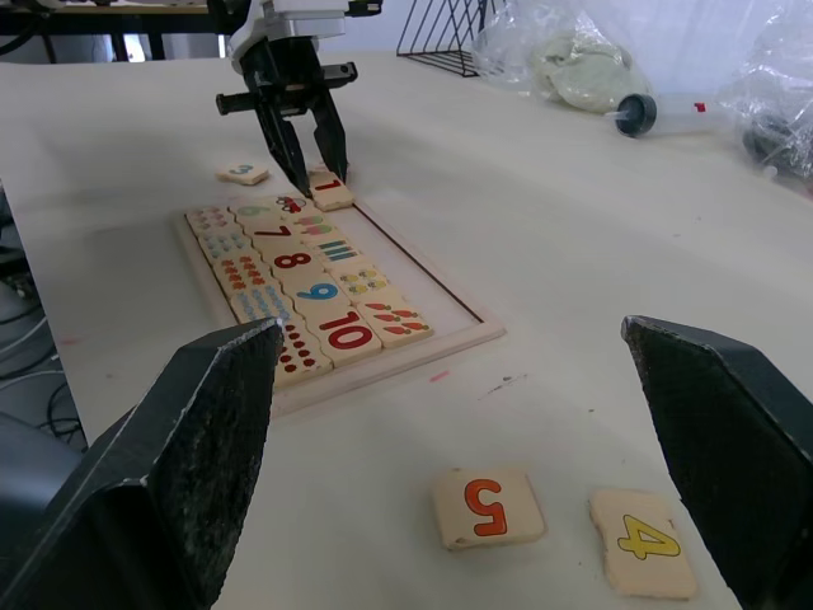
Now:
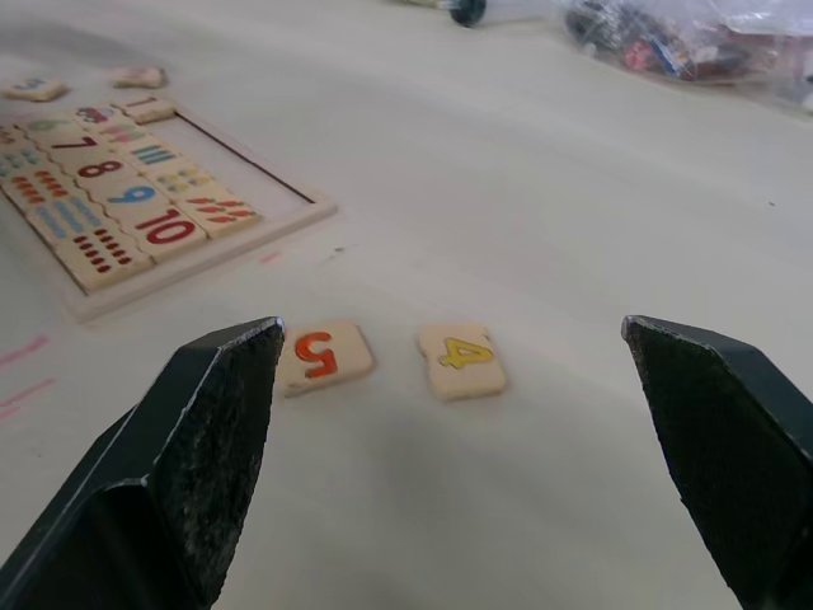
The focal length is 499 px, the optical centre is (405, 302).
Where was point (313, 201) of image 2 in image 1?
[481, 320]
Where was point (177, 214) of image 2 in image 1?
[356, 317]
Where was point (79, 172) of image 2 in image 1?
[275, 261]
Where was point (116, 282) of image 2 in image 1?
[299, 384]
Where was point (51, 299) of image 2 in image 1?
hidden
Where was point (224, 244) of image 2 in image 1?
[397, 357]
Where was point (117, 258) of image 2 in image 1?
[302, 358]
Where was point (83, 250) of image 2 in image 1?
hidden
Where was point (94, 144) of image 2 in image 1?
[289, 234]
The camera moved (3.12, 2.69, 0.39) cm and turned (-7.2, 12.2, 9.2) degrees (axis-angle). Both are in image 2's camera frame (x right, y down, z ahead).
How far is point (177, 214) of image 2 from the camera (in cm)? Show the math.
In image 1: (356, 317)
Lens distortion: small
With the camera's turn undone = (356, 317) rotated by (7.2, -12.2, -9.2) degrees = (243, 270)
Shift in x = 243 - 177 = 66 px
Pixels from centre = 243 - 405 = -162 px
Depth = (focal length * move right - pixels from centre * move ahead) / shift = (499 * 3.12 - (-162) * 0.39) / 66 = (1556.88 - (-63.18)) / 66 = 1620.06 / 66 = 24.5 cm
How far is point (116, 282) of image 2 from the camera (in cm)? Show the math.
In image 1: (299, 384)
Lens distortion: small
With the camera's turn undone = (299, 384) rotated by (7.2, -12.2, -9.2) degrees = (194, 350)
Shift in x = 194 - 116 = 78 px
Pixels from centre = 194 - 405 = -211 px
Depth = (focal length * move right - pixels from centre * move ahead) / shift = (499 * 3.12 - (-211) * 0.39) / 78 = (1556.88 - (-82.29)) / 78 = 1639.17 / 78 = 21.0 cm
